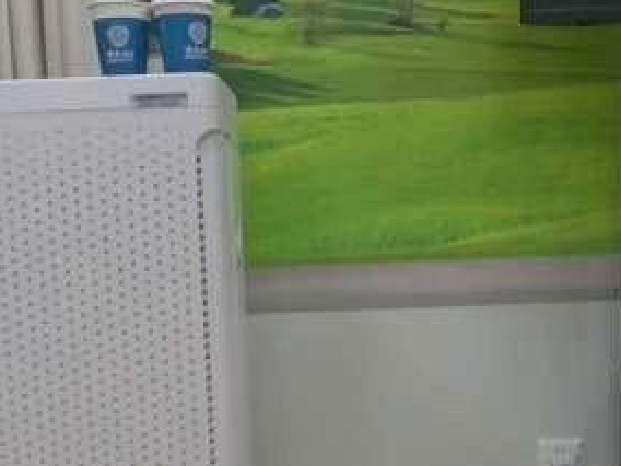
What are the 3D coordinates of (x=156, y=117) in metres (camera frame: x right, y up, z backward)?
(-0.193, 0.144, -1.099)

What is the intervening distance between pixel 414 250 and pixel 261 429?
0.44 m

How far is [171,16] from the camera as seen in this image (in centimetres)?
120.3

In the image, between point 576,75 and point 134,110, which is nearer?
point 134,110

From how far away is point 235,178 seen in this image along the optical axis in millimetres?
1311

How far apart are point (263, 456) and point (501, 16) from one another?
0.92 meters

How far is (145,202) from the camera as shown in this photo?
1104 mm

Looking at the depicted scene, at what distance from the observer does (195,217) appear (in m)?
1.11

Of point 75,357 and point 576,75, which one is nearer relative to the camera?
point 75,357

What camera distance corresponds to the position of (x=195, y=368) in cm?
111.5

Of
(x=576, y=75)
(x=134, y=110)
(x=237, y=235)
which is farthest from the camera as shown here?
(x=576, y=75)

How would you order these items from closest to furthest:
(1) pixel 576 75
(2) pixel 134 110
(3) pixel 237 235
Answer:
(2) pixel 134 110 → (3) pixel 237 235 → (1) pixel 576 75

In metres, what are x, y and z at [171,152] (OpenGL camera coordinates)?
(-0.175, 0.100, -1.101)

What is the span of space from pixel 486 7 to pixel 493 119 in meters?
0.20

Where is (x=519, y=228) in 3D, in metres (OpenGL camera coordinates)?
(0.382, 0.006, -1.580)

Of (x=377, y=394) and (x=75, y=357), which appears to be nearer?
(x=75, y=357)

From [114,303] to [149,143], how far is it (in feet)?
0.69

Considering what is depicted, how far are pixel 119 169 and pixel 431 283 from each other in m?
0.69

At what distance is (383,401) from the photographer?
160.4 cm

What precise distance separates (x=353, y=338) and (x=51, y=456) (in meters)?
0.64

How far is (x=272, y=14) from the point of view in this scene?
5.155 ft

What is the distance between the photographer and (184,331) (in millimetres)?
1112

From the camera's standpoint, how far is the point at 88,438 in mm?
1121
